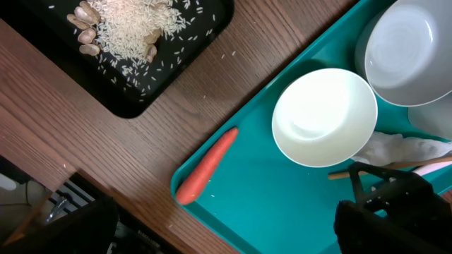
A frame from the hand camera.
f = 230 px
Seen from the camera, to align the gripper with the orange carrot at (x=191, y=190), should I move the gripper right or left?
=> Left.
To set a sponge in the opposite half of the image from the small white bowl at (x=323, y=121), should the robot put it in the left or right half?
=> Left.
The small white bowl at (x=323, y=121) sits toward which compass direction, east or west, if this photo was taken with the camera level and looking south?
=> West.
